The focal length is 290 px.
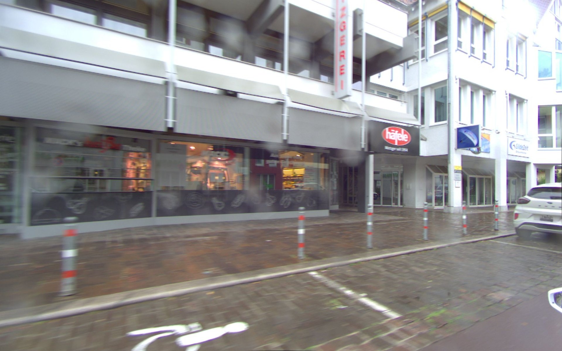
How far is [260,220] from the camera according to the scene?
9.68m

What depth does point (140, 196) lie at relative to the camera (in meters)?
8.21

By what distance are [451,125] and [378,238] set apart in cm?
750

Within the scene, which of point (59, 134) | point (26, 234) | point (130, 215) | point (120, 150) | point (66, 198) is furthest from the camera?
point (120, 150)

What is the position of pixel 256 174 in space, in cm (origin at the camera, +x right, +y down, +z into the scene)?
(-96, -11, 1033)

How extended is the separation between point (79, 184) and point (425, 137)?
616 inches

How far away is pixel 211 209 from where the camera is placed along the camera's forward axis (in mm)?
9333

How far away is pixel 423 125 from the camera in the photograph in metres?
15.6

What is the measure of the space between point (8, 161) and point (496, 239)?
1317 cm

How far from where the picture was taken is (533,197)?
762 centimetres

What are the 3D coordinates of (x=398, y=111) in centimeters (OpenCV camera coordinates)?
(433, -240, 1082)

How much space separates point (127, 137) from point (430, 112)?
14503 millimetres

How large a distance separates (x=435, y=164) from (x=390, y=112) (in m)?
9.38

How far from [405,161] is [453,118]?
3.72 m

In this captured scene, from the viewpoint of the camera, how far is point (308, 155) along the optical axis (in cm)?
1184

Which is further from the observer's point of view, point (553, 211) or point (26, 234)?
point (553, 211)

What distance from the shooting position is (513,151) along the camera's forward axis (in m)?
17.2

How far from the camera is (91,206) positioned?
7292 mm

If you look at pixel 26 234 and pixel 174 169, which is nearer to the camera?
pixel 26 234

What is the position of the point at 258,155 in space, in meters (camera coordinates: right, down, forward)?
(-0.88, -0.76, 10.38)

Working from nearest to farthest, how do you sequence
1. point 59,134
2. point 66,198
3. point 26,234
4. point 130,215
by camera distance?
point 26,234
point 66,198
point 130,215
point 59,134

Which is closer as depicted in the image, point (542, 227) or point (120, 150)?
point (542, 227)

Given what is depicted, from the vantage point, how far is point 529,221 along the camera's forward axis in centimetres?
765
